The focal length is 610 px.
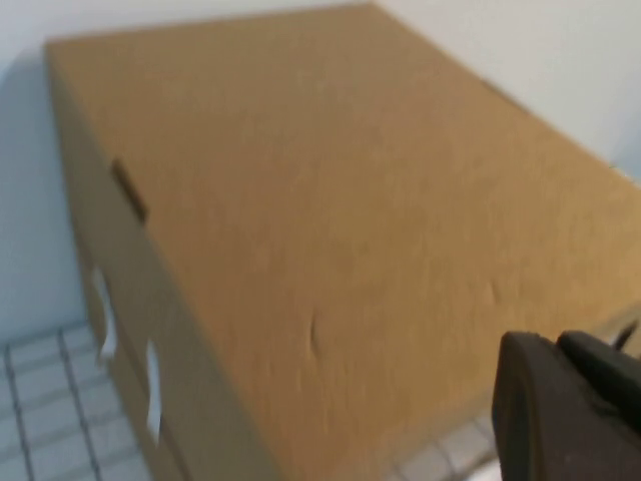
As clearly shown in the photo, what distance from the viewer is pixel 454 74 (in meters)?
0.481

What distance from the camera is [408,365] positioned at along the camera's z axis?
0.274m

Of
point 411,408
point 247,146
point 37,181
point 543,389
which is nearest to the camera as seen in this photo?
point 543,389

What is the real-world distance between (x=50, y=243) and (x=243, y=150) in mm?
296

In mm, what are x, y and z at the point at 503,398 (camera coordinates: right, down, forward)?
(33, 28, 113)

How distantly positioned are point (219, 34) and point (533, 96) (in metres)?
0.428

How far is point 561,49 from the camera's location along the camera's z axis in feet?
2.374

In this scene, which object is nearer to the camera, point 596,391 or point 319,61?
point 596,391

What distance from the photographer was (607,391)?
0.094 metres

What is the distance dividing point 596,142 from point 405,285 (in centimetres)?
70.5

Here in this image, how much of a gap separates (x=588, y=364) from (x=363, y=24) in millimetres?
490

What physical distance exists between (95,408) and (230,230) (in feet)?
1.115

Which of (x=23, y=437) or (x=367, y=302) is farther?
(x=23, y=437)

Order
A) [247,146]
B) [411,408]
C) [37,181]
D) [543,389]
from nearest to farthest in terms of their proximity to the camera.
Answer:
[543,389] → [411,408] → [247,146] → [37,181]

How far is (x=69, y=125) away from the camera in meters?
0.430

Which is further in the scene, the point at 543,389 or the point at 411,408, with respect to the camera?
the point at 411,408

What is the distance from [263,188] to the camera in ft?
1.180

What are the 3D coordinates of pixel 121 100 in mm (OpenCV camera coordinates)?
(-135, -99, 415)

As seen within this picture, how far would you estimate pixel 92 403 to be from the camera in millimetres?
585

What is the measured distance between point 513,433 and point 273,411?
16.3cm

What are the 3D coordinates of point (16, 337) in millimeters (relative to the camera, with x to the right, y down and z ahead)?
(-315, 93, 633)

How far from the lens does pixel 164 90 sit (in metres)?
0.429

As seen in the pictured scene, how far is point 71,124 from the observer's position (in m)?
0.422
